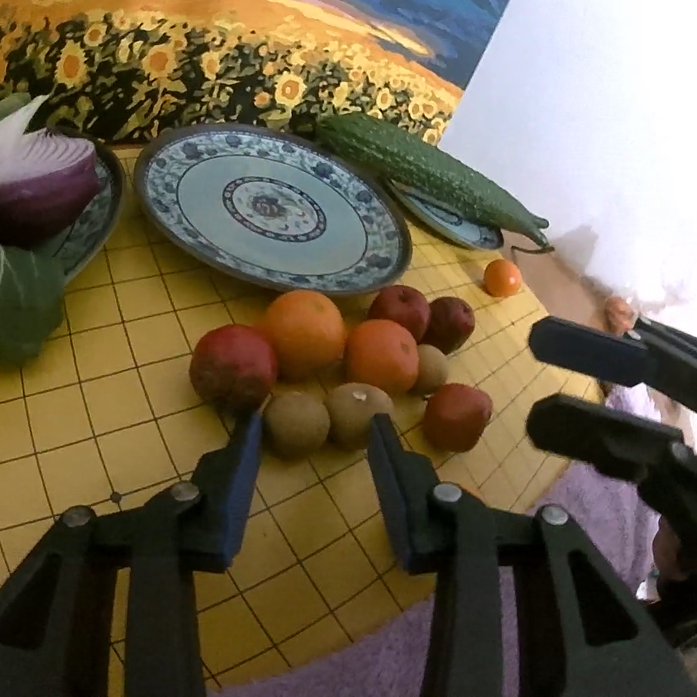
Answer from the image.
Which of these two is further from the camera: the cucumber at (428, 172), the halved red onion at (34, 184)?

The cucumber.

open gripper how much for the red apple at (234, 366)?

3.0 cm.

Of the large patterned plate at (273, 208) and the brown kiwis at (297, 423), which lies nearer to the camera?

The brown kiwis.

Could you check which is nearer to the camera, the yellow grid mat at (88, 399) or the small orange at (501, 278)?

The yellow grid mat.

